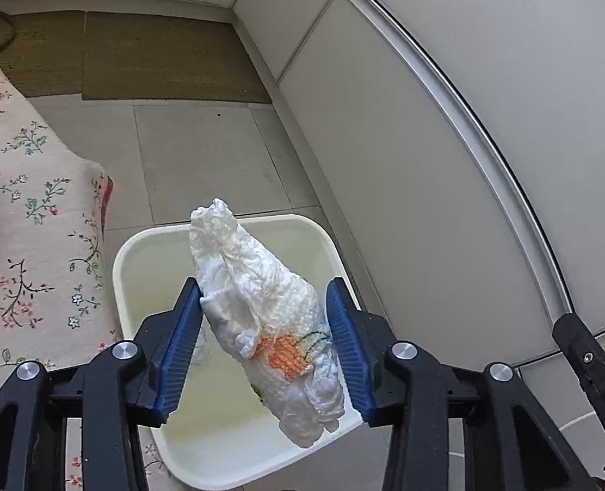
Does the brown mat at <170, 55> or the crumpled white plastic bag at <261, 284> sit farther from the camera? The brown mat
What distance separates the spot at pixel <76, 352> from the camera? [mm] 197 millimeters
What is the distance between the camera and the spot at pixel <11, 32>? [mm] 479 millimeters
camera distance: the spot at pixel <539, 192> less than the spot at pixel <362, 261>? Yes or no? Yes
